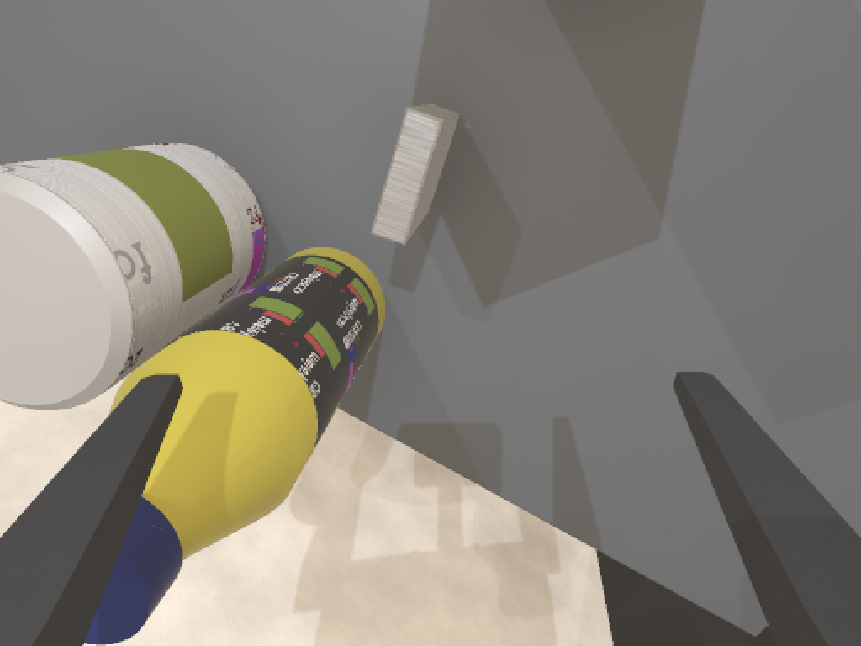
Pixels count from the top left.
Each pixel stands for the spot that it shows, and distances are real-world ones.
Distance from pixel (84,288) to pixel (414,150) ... 104 millimetres
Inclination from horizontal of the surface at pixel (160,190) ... 90°
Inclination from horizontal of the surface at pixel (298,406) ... 90°
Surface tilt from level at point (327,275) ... 90°
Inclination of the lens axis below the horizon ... 68°
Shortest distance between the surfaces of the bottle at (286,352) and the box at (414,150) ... 33 millimetres
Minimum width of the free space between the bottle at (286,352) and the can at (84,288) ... 7 millimetres
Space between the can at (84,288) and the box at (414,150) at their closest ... 62 millimetres
